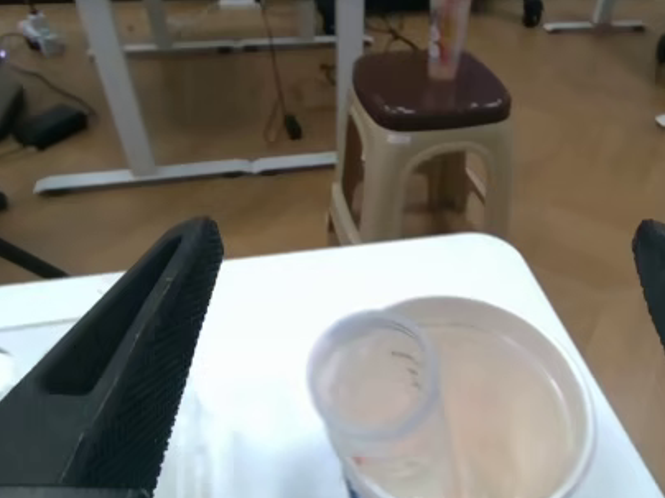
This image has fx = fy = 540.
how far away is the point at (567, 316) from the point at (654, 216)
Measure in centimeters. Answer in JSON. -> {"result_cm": 54.2}
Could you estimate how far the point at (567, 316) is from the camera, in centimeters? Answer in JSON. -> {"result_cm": 119.7}
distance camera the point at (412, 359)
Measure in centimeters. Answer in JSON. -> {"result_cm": 16.3}
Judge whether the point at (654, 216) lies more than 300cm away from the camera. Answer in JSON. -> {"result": false}
